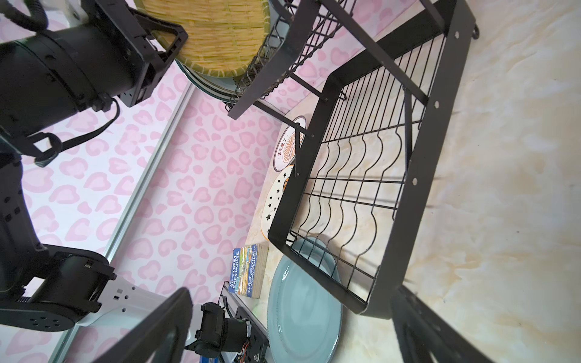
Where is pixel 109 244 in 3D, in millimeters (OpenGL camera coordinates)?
(-553, -179, -628)

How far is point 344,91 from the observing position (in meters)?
0.56

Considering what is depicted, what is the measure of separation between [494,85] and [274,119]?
839 mm

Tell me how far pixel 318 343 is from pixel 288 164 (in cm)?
44.2

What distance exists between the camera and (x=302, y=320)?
1.230ft

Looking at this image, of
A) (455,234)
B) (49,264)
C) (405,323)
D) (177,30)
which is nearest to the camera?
(405,323)

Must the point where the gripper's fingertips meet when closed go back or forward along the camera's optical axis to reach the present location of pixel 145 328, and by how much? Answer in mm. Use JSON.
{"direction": "back", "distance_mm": 23}

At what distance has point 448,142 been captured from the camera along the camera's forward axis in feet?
0.89

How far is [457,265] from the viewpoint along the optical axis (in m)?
0.22

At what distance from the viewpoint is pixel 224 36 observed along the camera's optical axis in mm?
296

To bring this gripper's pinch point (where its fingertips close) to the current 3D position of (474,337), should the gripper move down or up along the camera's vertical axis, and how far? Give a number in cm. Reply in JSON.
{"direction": "down", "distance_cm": 8.4}

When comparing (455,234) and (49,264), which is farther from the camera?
(49,264)

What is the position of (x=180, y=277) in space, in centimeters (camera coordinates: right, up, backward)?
(-39.3, -32.3, -74.0)

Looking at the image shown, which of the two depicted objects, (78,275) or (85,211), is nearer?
(78,275)

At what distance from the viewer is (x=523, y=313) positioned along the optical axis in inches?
6.70

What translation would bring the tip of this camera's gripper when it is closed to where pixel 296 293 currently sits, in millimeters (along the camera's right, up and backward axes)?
(17, -164, -325)

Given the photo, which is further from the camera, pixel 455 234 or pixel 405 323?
pixel 455 234

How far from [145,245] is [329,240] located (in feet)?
2.16

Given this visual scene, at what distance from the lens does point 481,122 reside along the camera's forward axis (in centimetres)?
24.8

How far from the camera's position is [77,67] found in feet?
0.57

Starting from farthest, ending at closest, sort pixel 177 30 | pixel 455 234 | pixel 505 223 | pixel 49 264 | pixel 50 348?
pixel 50 348 > pixel 49 264 > pixel 177 30 > pixel 455 234 > pixel 505 223

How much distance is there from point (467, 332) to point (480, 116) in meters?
0.23

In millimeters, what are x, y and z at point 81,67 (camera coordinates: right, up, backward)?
(-179, 93, -175)

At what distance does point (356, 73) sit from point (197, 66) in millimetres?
364

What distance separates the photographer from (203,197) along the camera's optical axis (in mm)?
806

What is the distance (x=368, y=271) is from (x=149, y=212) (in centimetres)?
73.4

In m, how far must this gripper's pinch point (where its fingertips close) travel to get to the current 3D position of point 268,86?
0.21
